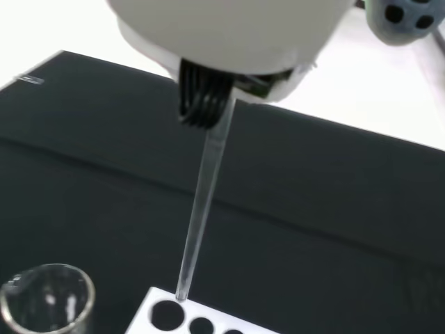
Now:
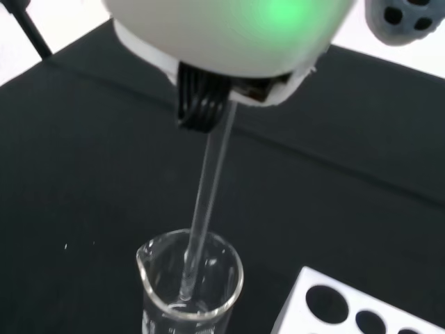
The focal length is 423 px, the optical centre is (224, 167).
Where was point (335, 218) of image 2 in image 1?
[210, 248]
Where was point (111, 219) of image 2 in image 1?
[1, 265]
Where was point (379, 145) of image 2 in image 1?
[257, 182]
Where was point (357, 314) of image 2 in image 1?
[192, 321]
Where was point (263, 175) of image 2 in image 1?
[150, 216]
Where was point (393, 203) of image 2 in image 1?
[262, 231]
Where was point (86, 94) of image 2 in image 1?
out of view
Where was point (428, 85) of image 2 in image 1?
[306, 130]
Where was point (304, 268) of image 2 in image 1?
[151, 288]
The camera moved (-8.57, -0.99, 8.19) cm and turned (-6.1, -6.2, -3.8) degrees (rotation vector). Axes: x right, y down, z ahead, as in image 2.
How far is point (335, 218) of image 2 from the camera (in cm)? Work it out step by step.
In image 1: (210, 248)
Lens distortion: small
With the camera's turn undone = (210, 248) rotated by (6.1, 6.2, 3.8) degrees = (252, 203)
Disparity in x = 252 - 335 = -83 px
Pixels from centre = 252 - 224 = 28 px
Depth = (focal length * move right - pixels from centre * move ahead) / disparity = (423 * (-8.57) - 28 * 8.19) / (-83) = (-3625.11 - 229.32) / (-83) = -3854.43 / (-83) = 46.4 cm
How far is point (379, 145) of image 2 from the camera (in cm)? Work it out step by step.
In image 1: (257, 182)
Lens distortion: small
With the camera's turn undone = (257, 182) rotated by (6.1, 6.2, 3.8) degrees = (304, 141)
Disparity in x = 304 - 379 = -75 px
Pixels from centre = 304 - 224 = 80 px
Depth = (focal length * move right - pixels from centre * move ahead) / disparity = (423 * (-8.57) - 80 * 8.19) / (-75) = (-3625.11 - 655.2) / (-75) = -4280.31 / (-75) = 57.1 cm
